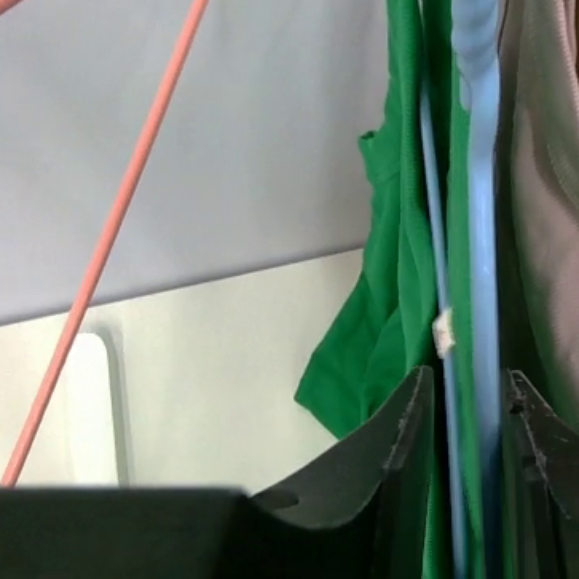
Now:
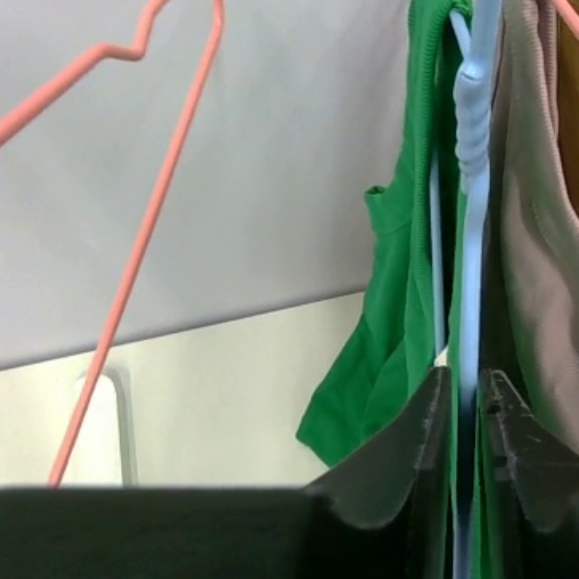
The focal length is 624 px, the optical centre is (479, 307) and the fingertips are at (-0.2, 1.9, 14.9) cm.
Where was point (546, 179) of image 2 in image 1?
[562, 114]
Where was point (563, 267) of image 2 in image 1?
out of view
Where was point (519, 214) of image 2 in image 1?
[531, 157]
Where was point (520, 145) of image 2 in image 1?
[533, 77]
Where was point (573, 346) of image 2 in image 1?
out of view
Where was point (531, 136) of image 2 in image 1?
[546, 65]
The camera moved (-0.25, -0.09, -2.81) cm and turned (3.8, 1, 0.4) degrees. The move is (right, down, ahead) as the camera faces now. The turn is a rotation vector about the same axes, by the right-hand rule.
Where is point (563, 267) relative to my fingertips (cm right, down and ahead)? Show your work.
Match in image 1: out of view, so can't triangulate
Depth by eye ≈ 24.8 cm
Right of the camera = (x - centre x) * depth / focal length = (563 - 479) * 24.8 / 624 = 3.3 cm
Down from the camera = (y - centre y) * depth / focal length = (267 - 307) * 24.8 / 624 = -1.6 cm
Offset = (right, down, depth) - fingertips = (3.3, -1.6, 24.8) - (-0.2, 1.9, 14.9) = (3.5, -3.5, 9.9) cm
Between the fingers? no
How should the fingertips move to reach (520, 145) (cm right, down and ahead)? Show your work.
Match in image 1: (533, 77)
Lens distortion: small
Corrected for the turn = (533, 77) rotated by (-3.8, -1, -0.4) degrees = (520, 123)
Parallax in y = 123 - 145 = -22 px
Pixels from centre = 123 - 307 = -184 px
Depth = (focal length * move down - pixels from centre * move ahead) / parallax = (624 * (-0.09) - (-184) * (-2.81)) / (-22) = (-56.16 - 517.04) / (-22) = -573.2 / (-22) = 26.1 cm
Right of the camera = (x - centre x) * depth / focal length = (520 - 479) * 26.1 / 624 = 1.7 cm
Down from the camera = (y - centre y) * depth / focal length = (145 - 307) * 26.1 / 624 = -6.8 cm
Offset = (right, down, depth) - fingertips = (1.7, -6.8, 26.1) - (-0.2, 1.9, 14.9) = (1.9, -8.7, 11.2) cm
Between the fingers? no
